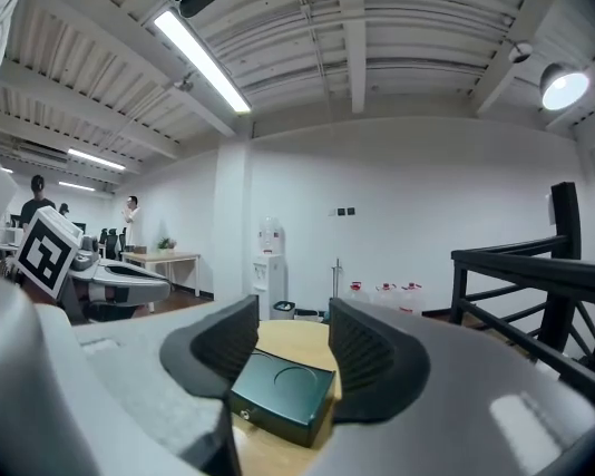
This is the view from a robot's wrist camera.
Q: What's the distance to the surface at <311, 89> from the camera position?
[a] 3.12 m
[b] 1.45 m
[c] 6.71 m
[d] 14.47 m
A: [b]
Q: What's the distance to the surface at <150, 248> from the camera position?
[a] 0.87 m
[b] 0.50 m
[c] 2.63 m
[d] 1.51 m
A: [c]
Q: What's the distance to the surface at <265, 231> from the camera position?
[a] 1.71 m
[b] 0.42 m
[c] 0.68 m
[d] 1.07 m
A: [a]
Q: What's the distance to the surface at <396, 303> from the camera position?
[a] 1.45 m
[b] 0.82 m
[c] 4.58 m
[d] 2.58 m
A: [a]
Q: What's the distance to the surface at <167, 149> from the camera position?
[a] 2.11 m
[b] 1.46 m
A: [a]
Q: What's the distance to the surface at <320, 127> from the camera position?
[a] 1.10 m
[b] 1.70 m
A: [b]
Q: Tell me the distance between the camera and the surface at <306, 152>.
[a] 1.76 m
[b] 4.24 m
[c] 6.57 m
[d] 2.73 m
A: [a]
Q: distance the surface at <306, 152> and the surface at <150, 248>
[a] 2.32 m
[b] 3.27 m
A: [b]
